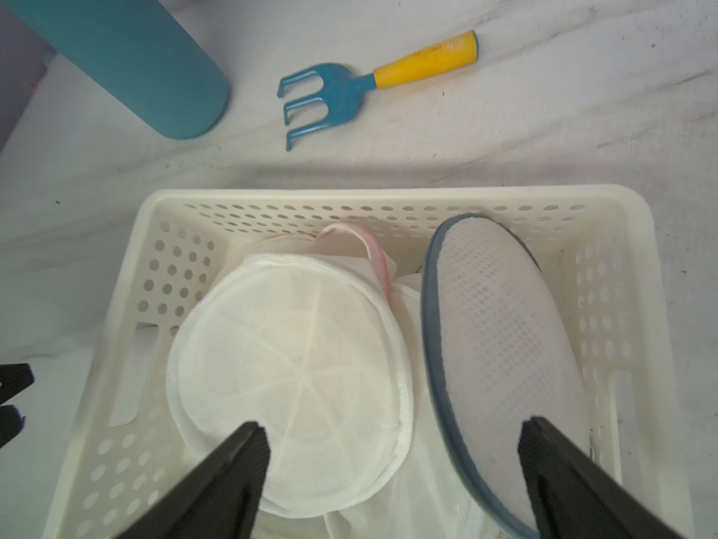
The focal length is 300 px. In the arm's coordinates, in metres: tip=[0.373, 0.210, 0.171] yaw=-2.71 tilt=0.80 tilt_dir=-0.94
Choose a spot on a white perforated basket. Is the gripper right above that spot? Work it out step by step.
White perforated basket: pixel (384, 194)
Going straight down, the gripper lands at: (422, 403)
Offset right in the image ≈ -0.019 m
Offset up in the image ≈ 0.118 m
Image right, in the arm's axes = (cos(yaw), sin(yaw)) = (cos(-2.71), sin(-2.71)) = (-0.908, -0.418)
Image up, in the arm's axes = (-sin(yaw), cos(yaw)) = (0.418, -0.908)
Move = offset right × image right + offset up × image up = -0.019 × (-0.908, -0.418) + 0.118 × (0.418, -0.908) = (0.067, -0.099) m
New position = tip + move = (0.373, 0.210) + (0.067, -0.099) = (0.440, 0.111) m
Distance to move = √(0.067² + (-0.099)²) = 0.120 m
Lined up (within 0.02 m)? 0.120 ≥ 0.02, so no
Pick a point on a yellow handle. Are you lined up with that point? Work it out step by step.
Yellow handle: pixel (426, 61)
Going straight down, the gripper lands at: (422, 403)
Offset right in the image ≈ 0.008 m
Offset up in the image ≈ 0.276 m
Image right, in the arm's axes = (cos(yaw), sin(yaw)) = (cos(-2.71), sin(-2.71)) = (-0.908, -0.418)
Image up, in the arm's axes = (-sin(yaw), cos(yaw)) = (0.418, -0.908)
Move = offset right × image right + offset up × image up = 0.008 × (-0.908, -0.418) + 0.276 × (0.418, -0.908) = (0.108, -0.254) m
New position = tip + move = (0.373, 0.210) + (0.108, -0.254) = (0.481, -0.044) m
Distance to move = √(0.108² + (-0.254)²) = 0.276 m
Lined up (within 0.02 m)? 0.276 ≥ 0.02, so no
